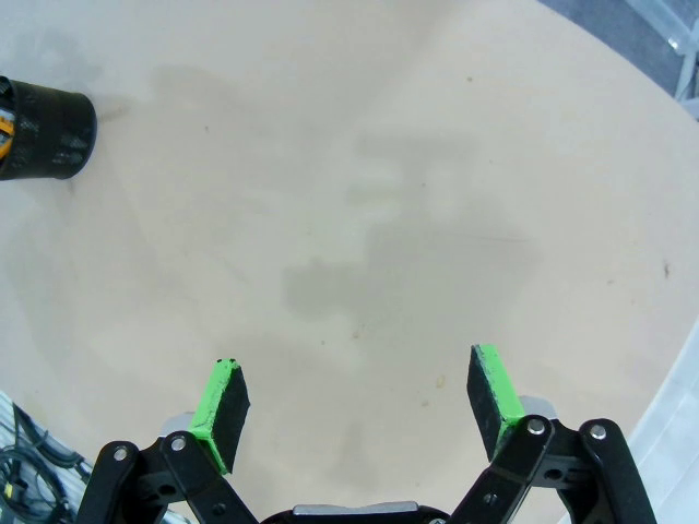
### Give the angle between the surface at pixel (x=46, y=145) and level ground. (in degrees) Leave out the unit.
90

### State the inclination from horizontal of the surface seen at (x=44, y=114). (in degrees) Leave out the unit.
89

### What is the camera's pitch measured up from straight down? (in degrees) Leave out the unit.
10

